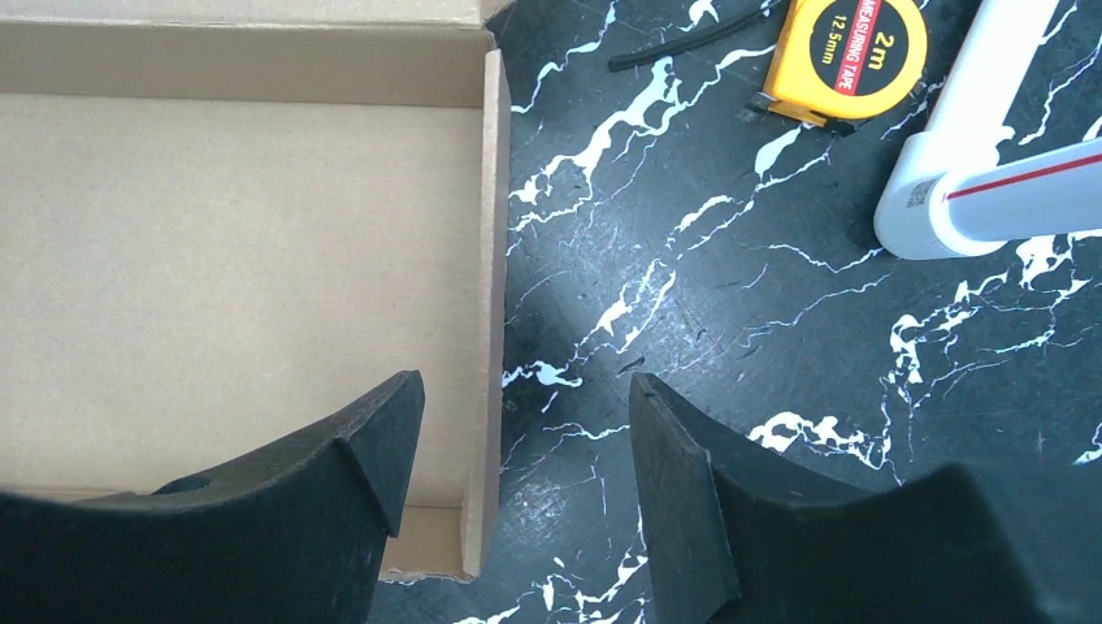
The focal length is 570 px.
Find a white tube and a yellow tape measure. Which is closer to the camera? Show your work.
White tube: pixel (1035, 198), depth ≈ 16.3 cm
Yellow tape measure: pixel (851, 48), depth ≈ 22.5 cm
Compare the depths: 16.3 < 22.5
Answer: white tube
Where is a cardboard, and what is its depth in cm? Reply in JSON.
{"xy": [254, 155], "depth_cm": 24.8}
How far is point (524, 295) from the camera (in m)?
0.252
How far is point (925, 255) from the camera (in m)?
0.222
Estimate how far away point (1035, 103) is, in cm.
24.6
